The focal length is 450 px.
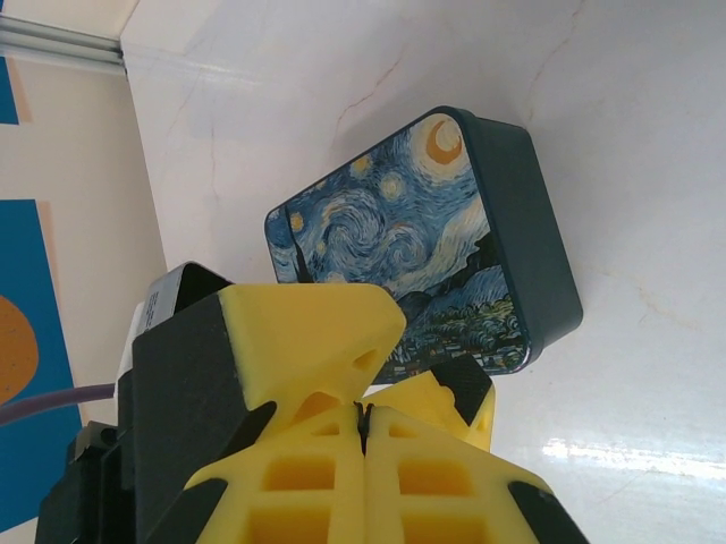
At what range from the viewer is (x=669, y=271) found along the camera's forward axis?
0.22 metres

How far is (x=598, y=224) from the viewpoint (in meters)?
0.24

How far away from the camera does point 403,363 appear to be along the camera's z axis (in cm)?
24.7

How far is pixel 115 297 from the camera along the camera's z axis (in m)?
0.67

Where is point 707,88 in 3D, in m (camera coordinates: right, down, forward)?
(0.154, -0.082, 0.197)

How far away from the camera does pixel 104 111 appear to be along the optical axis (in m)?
0.71

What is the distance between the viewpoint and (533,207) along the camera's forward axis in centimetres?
23.1

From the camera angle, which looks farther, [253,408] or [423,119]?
[423,119]

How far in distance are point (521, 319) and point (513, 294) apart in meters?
0.01

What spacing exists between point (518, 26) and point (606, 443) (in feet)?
0.79

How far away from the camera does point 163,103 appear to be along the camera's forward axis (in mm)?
581

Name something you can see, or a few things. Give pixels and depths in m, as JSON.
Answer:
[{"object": "box", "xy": [397, 262], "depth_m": 0.240}]

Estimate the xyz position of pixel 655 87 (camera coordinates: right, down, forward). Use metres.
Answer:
(0.140, -0.088, 0.210)

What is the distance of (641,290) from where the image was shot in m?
0.23

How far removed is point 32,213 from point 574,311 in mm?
698

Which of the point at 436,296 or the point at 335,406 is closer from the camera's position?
the point at 335,406

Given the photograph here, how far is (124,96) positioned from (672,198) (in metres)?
0.80

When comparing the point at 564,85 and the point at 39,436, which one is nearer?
the point at 564,85
